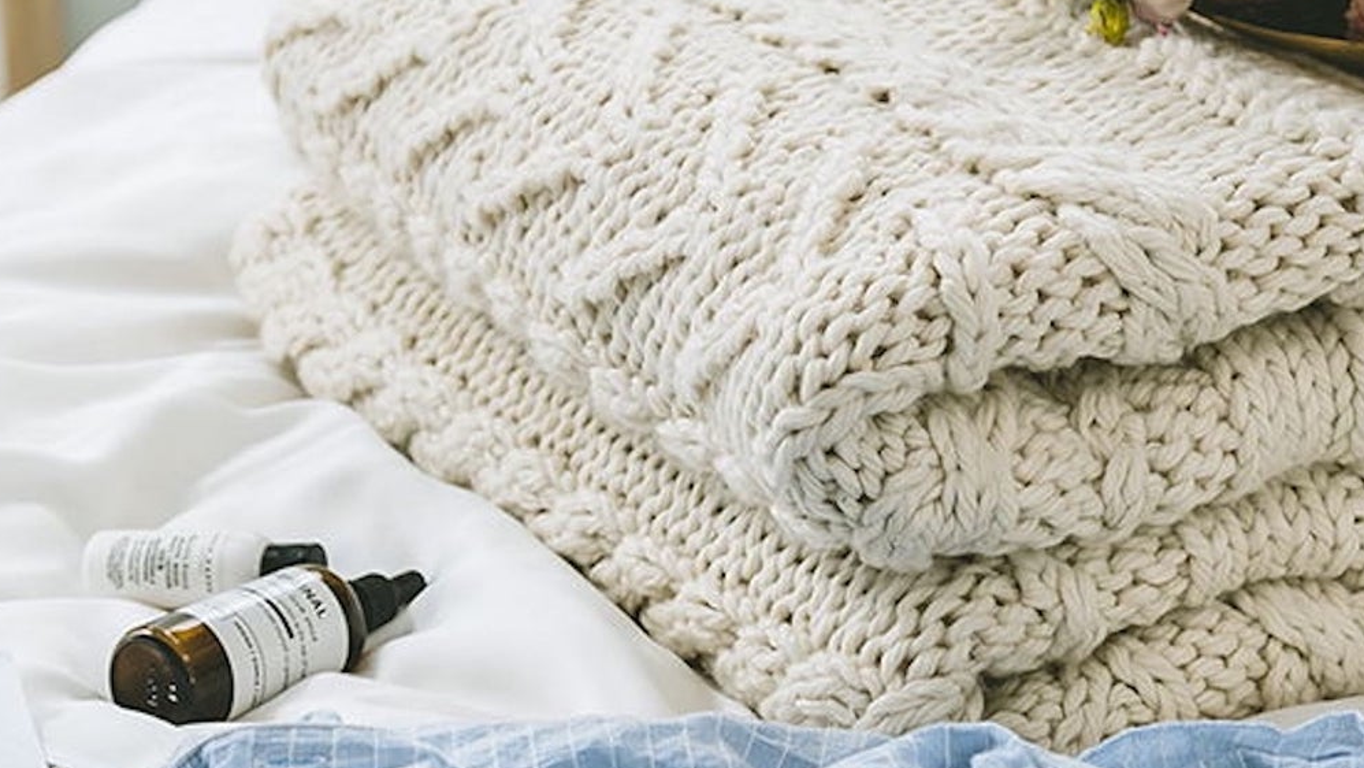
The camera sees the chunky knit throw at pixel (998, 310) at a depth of 127.4 centimeters.
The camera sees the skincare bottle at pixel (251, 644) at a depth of 136.1 centimeters.
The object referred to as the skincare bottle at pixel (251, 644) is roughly 11.2 centimeters long.
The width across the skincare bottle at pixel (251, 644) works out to 4.1 centimeters.
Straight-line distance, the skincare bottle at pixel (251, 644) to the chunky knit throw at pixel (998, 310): 29.0 centimeters.
